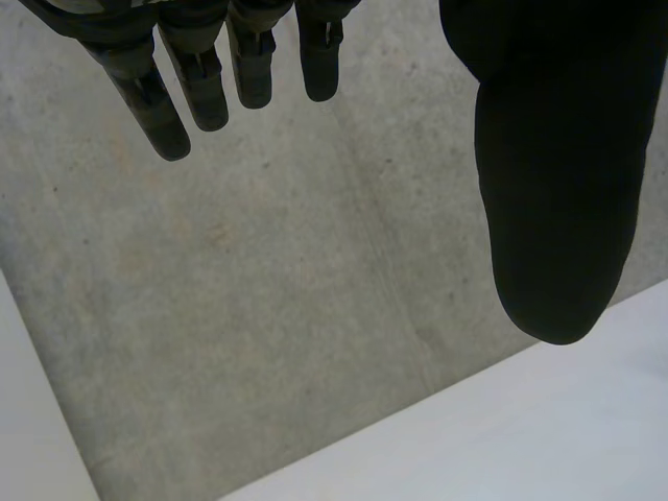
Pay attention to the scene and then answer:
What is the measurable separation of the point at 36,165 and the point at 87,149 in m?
0.079

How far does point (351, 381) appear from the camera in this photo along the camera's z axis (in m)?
0.723

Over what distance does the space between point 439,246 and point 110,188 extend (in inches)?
22.54

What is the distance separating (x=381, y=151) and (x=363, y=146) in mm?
34

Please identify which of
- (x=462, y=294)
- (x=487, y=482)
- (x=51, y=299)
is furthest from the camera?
(x=462, y=294)

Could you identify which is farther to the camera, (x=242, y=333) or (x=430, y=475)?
(x=242, y=333)

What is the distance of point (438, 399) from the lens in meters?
0.725

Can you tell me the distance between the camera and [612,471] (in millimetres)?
452

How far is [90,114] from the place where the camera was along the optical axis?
2.131 feet

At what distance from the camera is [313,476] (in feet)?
2.106

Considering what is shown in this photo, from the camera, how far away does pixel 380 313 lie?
0.735 metres

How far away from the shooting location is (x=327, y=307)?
2.353 ft

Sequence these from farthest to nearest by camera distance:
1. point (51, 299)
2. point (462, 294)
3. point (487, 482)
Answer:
point (462, 294) → point (51, 299) → point (487, 482)

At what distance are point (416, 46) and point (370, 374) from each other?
607mm

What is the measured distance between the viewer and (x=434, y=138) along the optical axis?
0.760m

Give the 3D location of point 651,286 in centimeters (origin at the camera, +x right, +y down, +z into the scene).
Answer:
(65.6, 6.8, 84.1)

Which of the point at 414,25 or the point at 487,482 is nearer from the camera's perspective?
the point at 487,482

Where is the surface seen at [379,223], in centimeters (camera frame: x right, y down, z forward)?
(8.0, -5.4, 73.7)

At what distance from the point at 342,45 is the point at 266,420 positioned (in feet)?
2.204

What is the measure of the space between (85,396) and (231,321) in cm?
25.2

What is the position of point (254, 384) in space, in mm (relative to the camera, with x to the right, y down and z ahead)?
(-137, 221, 691)

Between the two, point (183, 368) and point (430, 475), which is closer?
point (430, 475)

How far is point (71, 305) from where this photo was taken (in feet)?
2.105
